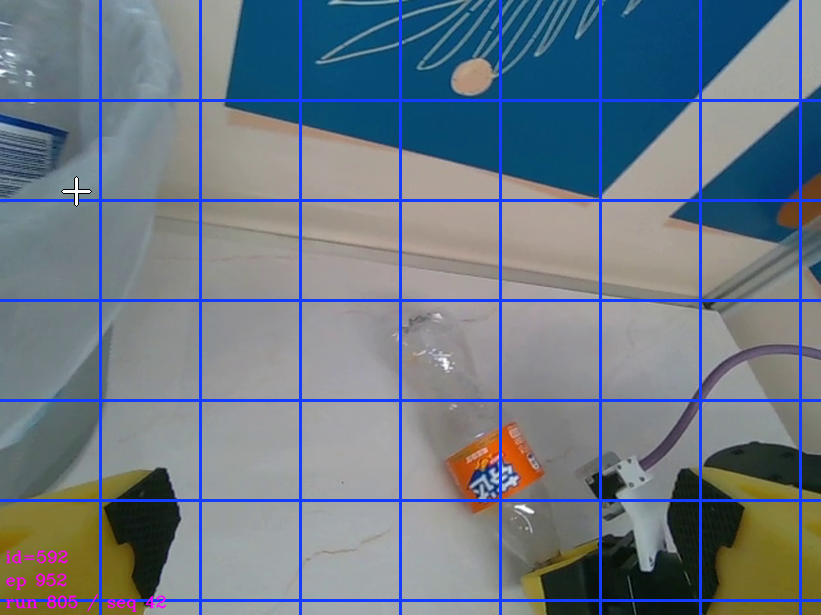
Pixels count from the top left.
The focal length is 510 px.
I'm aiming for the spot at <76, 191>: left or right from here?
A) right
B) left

B) left

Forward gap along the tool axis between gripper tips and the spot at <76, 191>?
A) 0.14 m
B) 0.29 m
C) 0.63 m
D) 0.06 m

D) 0.06 m

